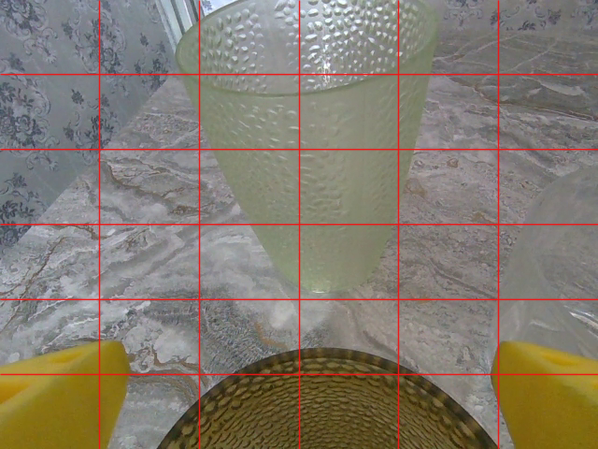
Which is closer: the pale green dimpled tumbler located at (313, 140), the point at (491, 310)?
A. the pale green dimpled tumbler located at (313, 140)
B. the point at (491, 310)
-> A.
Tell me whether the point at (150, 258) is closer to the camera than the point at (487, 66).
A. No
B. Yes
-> B.
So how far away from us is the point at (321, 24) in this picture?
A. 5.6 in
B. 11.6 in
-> A.
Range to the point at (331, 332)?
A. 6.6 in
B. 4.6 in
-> A.
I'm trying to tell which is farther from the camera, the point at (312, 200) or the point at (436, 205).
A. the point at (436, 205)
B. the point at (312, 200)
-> A.
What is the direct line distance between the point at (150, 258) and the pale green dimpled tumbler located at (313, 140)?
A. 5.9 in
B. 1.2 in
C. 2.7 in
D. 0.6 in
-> A.
